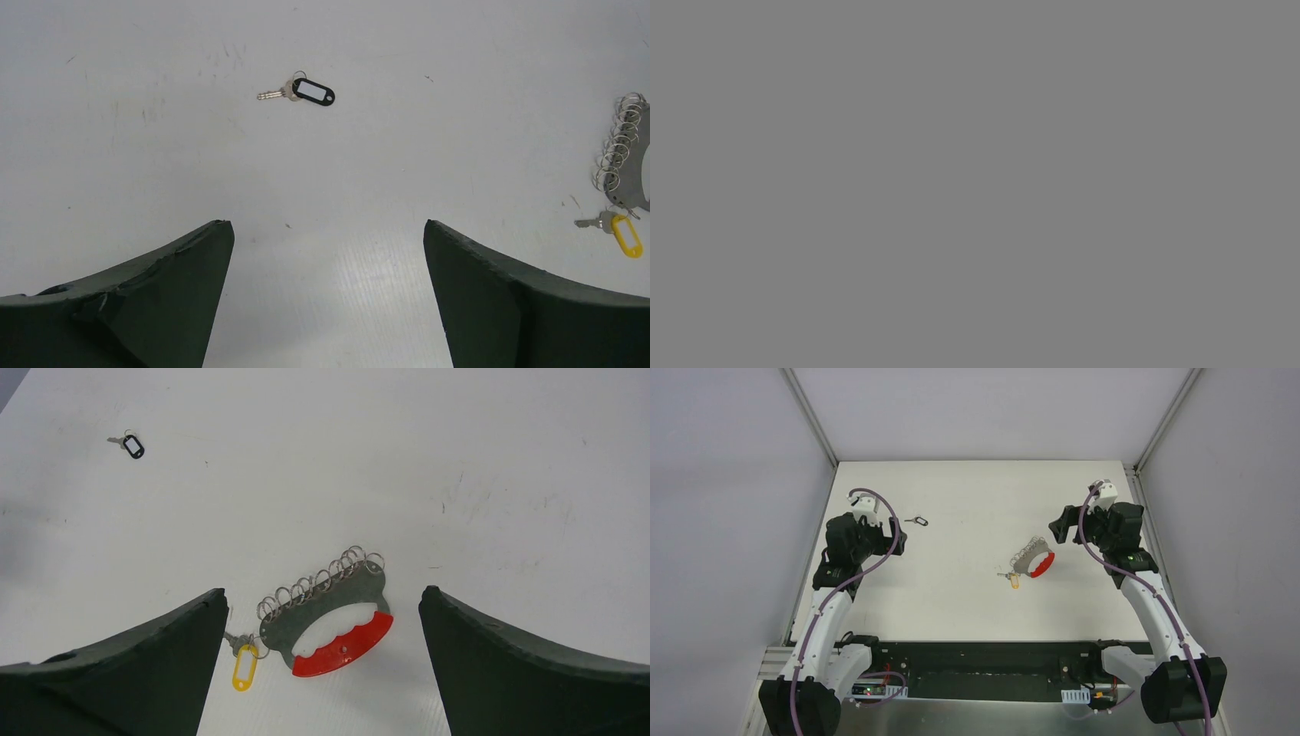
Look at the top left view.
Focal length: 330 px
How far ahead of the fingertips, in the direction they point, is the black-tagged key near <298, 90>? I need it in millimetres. Only counting the approach direction, the black-tagged key near <298, 90> is forward of the fingertip plane by 230 millimetres.
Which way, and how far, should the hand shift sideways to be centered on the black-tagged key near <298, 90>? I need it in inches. Laterally, the black-tagged key near <298, 90> lies away from the gripper tips by 1.3 inches to the left.
